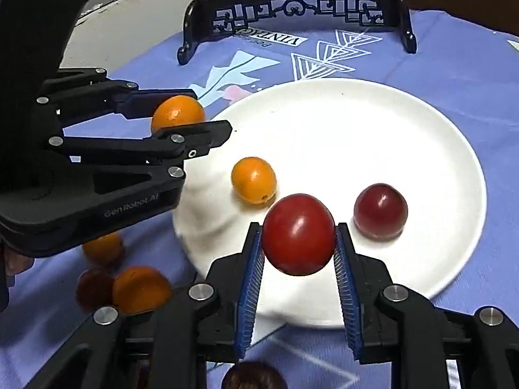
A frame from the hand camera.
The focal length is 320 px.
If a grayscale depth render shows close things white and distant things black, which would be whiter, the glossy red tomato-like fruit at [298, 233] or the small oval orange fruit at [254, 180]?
the glossy red tomato-like fruit
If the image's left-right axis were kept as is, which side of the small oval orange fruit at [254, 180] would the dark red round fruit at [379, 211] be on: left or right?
right
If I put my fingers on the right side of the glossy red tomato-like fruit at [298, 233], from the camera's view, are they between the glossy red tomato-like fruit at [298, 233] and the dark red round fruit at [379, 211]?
yes
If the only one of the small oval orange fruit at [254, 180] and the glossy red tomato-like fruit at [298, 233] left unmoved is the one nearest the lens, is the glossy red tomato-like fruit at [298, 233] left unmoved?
yes
